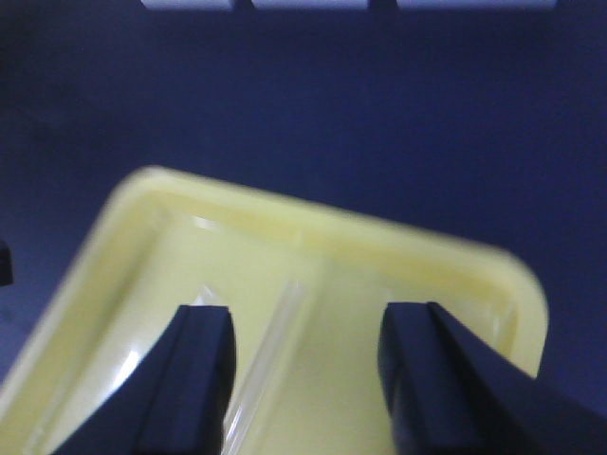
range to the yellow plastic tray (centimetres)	33
